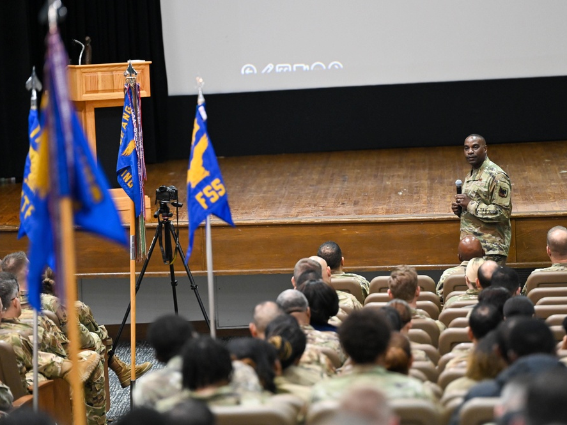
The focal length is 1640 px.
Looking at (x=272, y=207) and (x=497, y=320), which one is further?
(x=272, y=207)

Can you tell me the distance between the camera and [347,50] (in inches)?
749

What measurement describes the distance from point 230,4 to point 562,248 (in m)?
9.38

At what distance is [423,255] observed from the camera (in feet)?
46.8

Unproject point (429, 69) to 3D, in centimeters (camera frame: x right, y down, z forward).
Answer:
(168, -165, 1896)

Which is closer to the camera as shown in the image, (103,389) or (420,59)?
(103,389)

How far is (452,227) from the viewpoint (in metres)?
14.1

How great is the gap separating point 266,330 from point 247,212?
28.4 feet

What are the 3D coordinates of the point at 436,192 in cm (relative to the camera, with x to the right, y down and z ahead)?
(149, -19, 1600)

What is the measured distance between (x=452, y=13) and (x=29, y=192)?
9.52 m

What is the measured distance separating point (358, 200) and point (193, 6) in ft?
14.6

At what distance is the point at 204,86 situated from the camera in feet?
64.0

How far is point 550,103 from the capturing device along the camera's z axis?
18.9 m

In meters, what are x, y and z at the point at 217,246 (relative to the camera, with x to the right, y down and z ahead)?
(-0.58, 0.30, 14.57)

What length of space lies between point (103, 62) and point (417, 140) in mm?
3837

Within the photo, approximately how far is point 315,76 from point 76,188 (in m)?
13.7

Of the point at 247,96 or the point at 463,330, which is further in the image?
the point at 247,96

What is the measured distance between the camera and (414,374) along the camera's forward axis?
6.35 metres

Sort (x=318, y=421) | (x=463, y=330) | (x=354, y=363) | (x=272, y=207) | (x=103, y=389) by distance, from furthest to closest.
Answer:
(x=272, y=207), (x=103, y=389), (x=463, y=330), (x=354, y=363), (x=318, y=421)

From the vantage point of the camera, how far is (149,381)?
5806 mm

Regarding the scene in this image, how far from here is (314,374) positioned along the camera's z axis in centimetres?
644

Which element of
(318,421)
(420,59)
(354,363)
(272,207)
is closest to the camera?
(318,421)

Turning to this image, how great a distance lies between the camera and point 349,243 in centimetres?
1448
